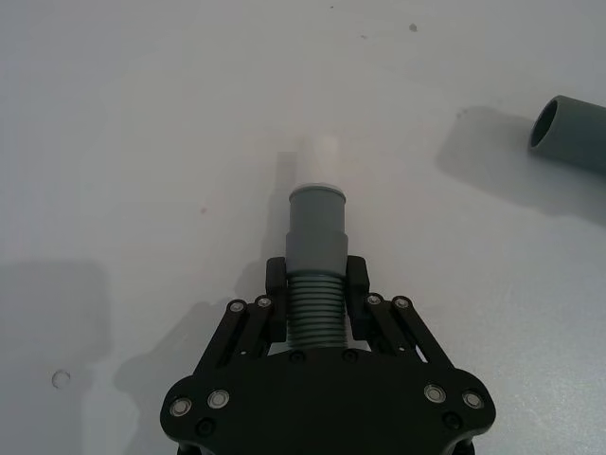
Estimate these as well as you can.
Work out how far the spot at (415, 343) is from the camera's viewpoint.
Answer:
around 12.8 centimetres
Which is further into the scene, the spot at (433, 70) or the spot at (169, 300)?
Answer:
the spot at (433, 70)
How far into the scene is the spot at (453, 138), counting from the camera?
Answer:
around 18.5 centimetres
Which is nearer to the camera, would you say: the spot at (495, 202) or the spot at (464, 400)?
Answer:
the spot at (464, 400)
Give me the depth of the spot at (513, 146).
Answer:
around 18.8 centimetres
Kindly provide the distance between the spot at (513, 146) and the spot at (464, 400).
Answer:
around 14.2 centimetres
